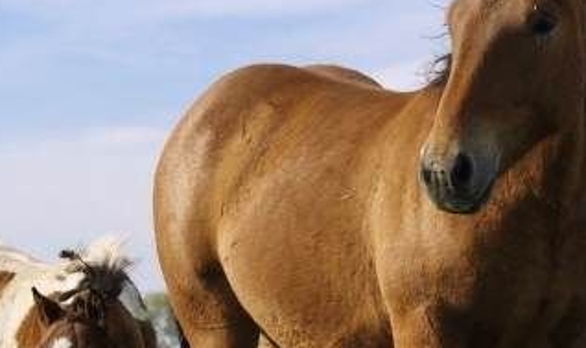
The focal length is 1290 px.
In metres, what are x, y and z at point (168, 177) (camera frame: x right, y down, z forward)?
(-0.56, 0.02, 5.76)

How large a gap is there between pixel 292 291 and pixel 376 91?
104 centimetres

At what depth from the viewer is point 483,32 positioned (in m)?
3.99

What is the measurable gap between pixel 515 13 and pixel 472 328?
3.23 feet

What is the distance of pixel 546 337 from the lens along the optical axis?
13.9ft

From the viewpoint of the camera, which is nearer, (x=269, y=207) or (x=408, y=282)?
(x=408, y=282)

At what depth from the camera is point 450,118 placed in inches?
152

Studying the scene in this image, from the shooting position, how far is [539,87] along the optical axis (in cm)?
403

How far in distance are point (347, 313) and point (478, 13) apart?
119 cm

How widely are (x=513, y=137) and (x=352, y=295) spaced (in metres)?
0.90

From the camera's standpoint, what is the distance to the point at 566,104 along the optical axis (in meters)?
4.16

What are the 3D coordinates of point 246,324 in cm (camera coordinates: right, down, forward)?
(-20, 65, 547)

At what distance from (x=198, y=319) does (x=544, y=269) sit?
6.32ft

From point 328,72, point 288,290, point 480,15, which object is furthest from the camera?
point 328,72

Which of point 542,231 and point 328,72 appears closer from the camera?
point 542,231

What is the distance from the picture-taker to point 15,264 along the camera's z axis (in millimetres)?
8148

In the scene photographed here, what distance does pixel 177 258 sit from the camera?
562cm

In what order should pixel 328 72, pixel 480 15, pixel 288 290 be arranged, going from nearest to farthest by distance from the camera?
pixel 480 15, pixel 288 290, pixel 328 72

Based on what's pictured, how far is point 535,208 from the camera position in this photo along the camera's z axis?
4131mm

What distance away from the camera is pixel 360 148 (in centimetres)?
478

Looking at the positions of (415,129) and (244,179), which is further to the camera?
(244,179)

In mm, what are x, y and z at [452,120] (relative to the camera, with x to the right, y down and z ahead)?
(471, -157, 3855)

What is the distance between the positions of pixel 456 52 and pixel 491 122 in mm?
294
